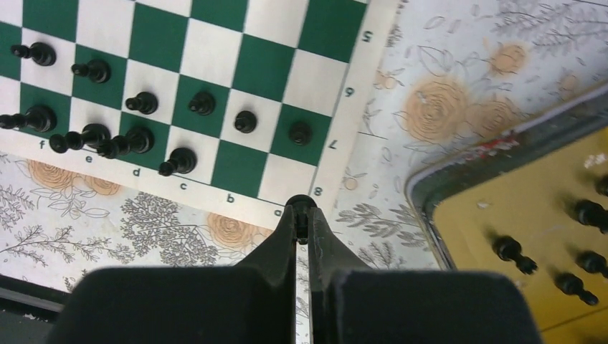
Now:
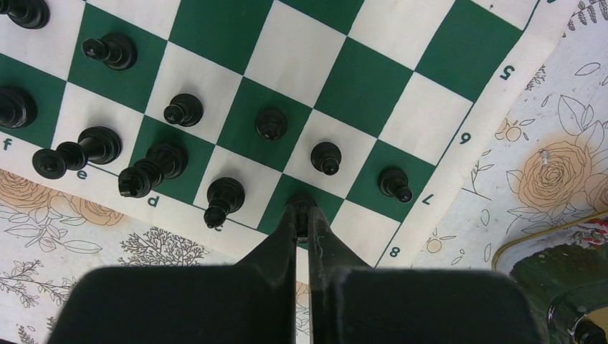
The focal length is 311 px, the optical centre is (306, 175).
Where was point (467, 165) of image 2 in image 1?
[357, 113]
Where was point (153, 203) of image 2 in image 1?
[136, 174]
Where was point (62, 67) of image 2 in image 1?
[68, 87]
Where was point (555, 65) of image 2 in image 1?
[406, 24]
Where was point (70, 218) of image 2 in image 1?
[86, 192]
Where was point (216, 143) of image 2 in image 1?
[170, 124]
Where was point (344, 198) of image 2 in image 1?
[268, 152]
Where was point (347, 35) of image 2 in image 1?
[243, 32]
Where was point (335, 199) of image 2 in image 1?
[262, 154]
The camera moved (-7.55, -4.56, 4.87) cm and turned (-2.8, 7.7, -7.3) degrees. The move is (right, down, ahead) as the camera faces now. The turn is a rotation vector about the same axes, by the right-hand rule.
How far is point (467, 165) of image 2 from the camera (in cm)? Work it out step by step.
In image 1: (357, 113)
Lens distortion: small
Corrected for the turn = (357, 113) rotated by (2.8, -7.7, 7.3) degrees = (324, 102)
Parallax in x = 324 - 467 = -143 px
Pixels from centre = 324 - 306 = 18 px
Depth = (focal length × move right - pixels from centre × move ahead) / parallax = (311 × (-7.55) - 18 × 4.87) / (-143) = (-2348.05 - 87.66) / (-143) = -2435.71 / (-143) = 17.0 cm
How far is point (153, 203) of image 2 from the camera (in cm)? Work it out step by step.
In image 1: (136, 174)
Lens distortion: small
Corrected for the turn = (136, 174) rotated by (2.8, -7.7, 7.3) degrees = (79, 132)
Parallax in x = 79 - 153 = -74 px
Pixels from centre = 79 - 306 = -227 px
Depth = (focal length × move right - pixels from centre × move ahead) / parallax = (311 × (-7.55) - (-227) × 4.87) / (-74) = (-2348.05 - (-1105.49)) / (-74) = -1242.56 / (-74) = 16.8 cm
